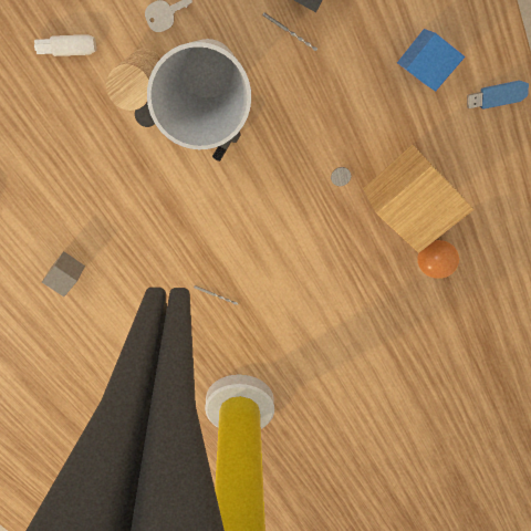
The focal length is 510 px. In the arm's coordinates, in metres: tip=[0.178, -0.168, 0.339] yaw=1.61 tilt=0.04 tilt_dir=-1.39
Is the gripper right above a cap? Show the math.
Cap: pixel (144, 116)
Spot straight below the gripper: (222, 53)
Offset right in the image ≈ -0.069 m
Offset up in the image ≈ -0.052 m
Image right, in the arm's axes = (cos(yaw), sin(yaw)) = (cos(1.61), sin(1.61)) = (-0.039, 0.999)
Image up, in the arm's axes = (-sin(yaw), cos(yaw)) = (-0.999, -0.039)
Move = offset right × image right + offset up × image up = -0.069 × (-0.039, 0.999) + (-0.052) × (-0.999, -0.039) = (0.055, -0.067) m
New position = tip + move = (0.178, -0.168) + (0.055, -0.067) = (0.233, -0.235) m
Length of the move = √(0.055² + (-0.067)²) = 0.087 m
Lined up (within 0.02 m)? 0.087 ≥ 0.02, so no
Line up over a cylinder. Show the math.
Cylinder: pixel (132, 80)
Spot straight below the gripper: (222, 53)
Offset right in the image ≈ -0.067 m
Offset up in the image ≈ -0.009 m
Image right, in the arm's axes = (cos(yaw), sin(yaw)) = (cos(1.61), sin(1.61)) = (-0.039, 0.999)
Image up, in the arm's axes = (-sin(yaw), cos(yaw)) = (-0.999, -0.039)
Move = offset right × image right + offset up × image up = -0.067 × (-0.039, 0.999) + (-0.009) × (-0.999, -0.039) = (0.012, -0.067) m
New position = tip + move = (0.178, -0.168) + (0.012, -0.067) = (0.190, -0.235) m
Length of the move = √(0.012² + (-0.067)²) = 0.068 m
Already lined up (within 0.02 m)? 0.068 ≥ 0.02, so no
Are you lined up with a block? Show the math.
Block: pixel (430, 59)
Spot straight below the gripper: (222, 53)
Offset right in the image ≈ 0.173 m
Offset up in the image ≈ 0.004 m
Image right, in the arm's axes = (cos(yaw), sin(yaw)) = (cos(1.61), sin(1.61)) = (-0.039, 0.999)
Image up, in the arm's axes = (-sin(yaw), cos(yaw)) = (-0.999, -0.039)
Move = offset right × image right + offset up × image up = 0.173 × (-0.039, 0.999) + 0.004 × (-0.999, -0.039) = (-0.011, 0.173) m
New position = tip + move = (0.178, -0.168) + (-0.011, 0.173) = (0.167, 0.005) m
Length of the move = √((-0.011)² + 0.173²) = 0.173 m
Lined up (within 0.02 m)? 0.173 ≥ 0.02, so no
